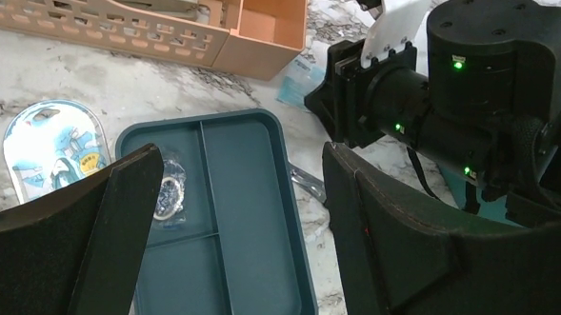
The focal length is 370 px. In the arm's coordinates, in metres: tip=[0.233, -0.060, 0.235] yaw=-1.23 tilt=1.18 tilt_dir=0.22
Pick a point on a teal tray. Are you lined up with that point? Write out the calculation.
Teal tray: at (231, 267)
Spot straight below the gripper: (183, 187)
Offset right in the picture ≈ 0.050 m
Offset up in the picture ≈ -0.073 m
Picture right, in the arm's axes = (cos(yaw), sin(yaw)) = (cos(-1.23), sin(-1.23)) = (0.334, -0.942)
Picture up, in the arm's axes = (-sin(yaw), cos(yaw)) = (0.942, 0.334)
Move = offset right × picture right + offset up × picture up = 0.050 × (0.334, -0.942) + (-0.073) × (0.942, 0.334) = (-0.052, -0.071) m
Target = tip + move = (0.233, -0.060) + (-0.052, -0.071) = (0.181, -0.131) m
Distance to move = √((-0.052)² + (-0.071)²) = 0.088 m
Lined up (within 0.02 m)? 0.088 ≥ 0.02, so no
